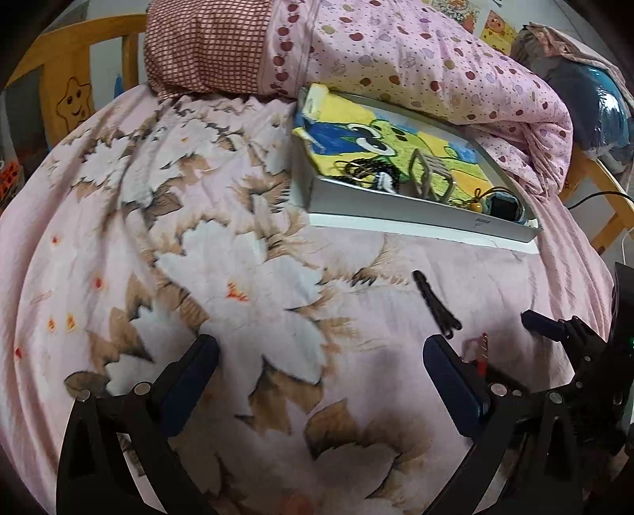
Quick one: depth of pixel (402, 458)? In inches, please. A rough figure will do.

4 inches.

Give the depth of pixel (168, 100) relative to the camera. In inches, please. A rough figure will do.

10 inches.

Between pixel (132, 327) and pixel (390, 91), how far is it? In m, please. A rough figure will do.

0.42 metres.

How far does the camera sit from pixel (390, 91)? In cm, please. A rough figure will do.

29 centimetres.

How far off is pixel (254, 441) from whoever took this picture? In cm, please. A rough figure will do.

9 centimetres.

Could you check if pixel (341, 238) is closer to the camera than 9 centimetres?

No.

